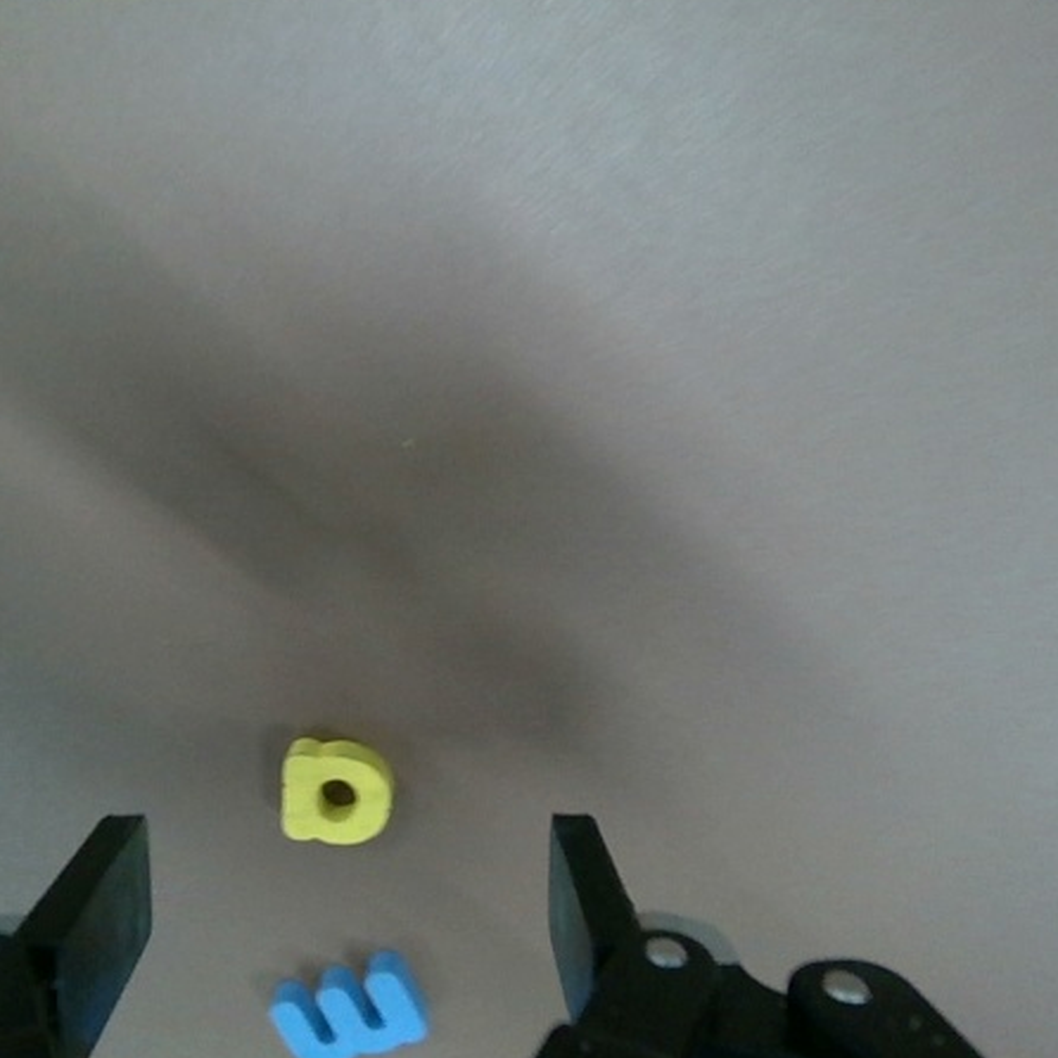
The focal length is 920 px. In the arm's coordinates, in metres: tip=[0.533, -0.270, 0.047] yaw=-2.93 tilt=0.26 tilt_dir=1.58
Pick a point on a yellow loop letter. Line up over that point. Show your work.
Yellow loop letter: pixel (338, 791)
Where the gripper would land: (372, 699)
Offset right in the image ≈ -0.009 m
Offset up in the image ≈ -0.025 m
Image right, in the arm's axes = (cos(yaw), sin(yaw)) = (cos(-2.93), sin(-2.93)) = (-0.978, -0.210)
Image up, in the arm's axes = (-sin(yaw), cos(yaw)) = (0.210, -0.978)
Move = offset right × image right + offset up × image up = -0.009 × (-0.978, -0.210) + (-0.025) × (0.210, -0.978) = (0.004, 0.026) m
New position = tip + move = (0.533, -0.270) + (0.004, 0.026) = (0.537, -0.244) m
Distance to move = √(0.004² + 0.026²) = 0.026 m
Already lined up (within 0.02 m)? 0.026 ≥ 0.02, so no
